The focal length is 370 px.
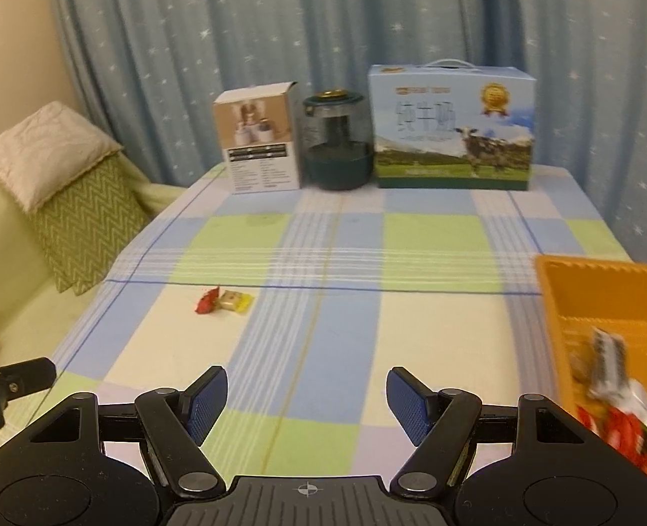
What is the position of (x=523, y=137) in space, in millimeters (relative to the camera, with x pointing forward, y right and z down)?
(534, 331, -211)

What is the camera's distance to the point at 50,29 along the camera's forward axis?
3.440ft

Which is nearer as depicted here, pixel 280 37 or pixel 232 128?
pixel 232 128

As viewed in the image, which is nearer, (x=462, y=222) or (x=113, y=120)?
(x=462, y=222)

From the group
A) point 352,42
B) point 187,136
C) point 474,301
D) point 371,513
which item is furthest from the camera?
point 187,136

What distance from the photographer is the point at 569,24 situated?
51.5cm

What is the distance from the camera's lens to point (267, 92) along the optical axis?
59.2cm

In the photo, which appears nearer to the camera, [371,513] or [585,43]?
[371,513]

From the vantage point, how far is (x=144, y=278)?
1.688 feet

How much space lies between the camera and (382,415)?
0.31 metres

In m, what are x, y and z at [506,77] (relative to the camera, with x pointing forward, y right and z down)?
(0.488, 0.287, -0.292)

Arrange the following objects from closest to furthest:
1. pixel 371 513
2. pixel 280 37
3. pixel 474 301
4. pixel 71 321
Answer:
pixel 371 513 < pixel 474 301 < pixel 280 37 < pixel 71 321

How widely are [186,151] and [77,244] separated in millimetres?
509

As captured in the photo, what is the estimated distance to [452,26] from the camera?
1.932ft

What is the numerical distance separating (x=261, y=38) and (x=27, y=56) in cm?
107.9

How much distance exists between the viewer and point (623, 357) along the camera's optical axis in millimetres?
277

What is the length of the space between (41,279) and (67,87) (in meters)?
0.84

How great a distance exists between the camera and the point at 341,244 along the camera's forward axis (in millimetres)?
516

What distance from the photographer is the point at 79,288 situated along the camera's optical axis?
1067mm

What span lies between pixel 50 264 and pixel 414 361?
1276mm

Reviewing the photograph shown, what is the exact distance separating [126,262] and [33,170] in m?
0.76

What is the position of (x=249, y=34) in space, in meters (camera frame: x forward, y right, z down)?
(0.870, -0.193, -0.620)

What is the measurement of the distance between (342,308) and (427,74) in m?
0.38
